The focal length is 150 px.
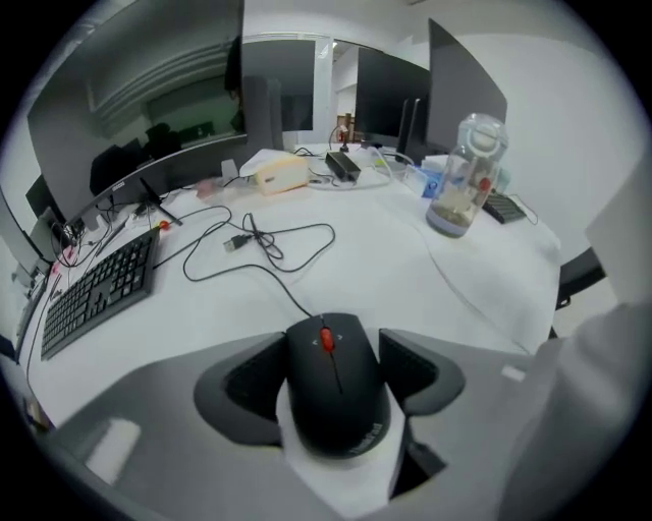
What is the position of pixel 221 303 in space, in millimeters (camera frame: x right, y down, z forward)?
(-101, 42, 125)

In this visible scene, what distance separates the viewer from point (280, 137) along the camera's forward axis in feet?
1.124

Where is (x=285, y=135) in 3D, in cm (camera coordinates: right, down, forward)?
(-15.9, -46.1, 47.3)

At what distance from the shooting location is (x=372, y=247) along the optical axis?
0.184 m

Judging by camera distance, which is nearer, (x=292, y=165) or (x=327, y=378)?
(x=327, y=378)

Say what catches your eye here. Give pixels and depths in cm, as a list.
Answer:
- black wired computer mouse (333, 392): 7.5 cm

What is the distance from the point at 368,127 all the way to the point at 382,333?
708 mm

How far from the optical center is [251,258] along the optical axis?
0.165 meters

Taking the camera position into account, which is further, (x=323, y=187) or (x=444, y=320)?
(x=323, y=187)

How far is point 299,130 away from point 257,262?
56.4 centimetres

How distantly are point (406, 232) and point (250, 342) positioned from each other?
22.5 centimetres

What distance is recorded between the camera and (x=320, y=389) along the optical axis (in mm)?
78

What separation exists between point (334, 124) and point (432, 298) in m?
2.926

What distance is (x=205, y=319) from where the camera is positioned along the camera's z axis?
0.372 feet

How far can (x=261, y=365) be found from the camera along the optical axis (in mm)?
74

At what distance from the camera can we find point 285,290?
13.9 cm

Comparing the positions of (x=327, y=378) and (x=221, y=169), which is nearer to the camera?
(x=327, y=378)

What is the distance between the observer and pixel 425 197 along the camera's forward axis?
0.305m
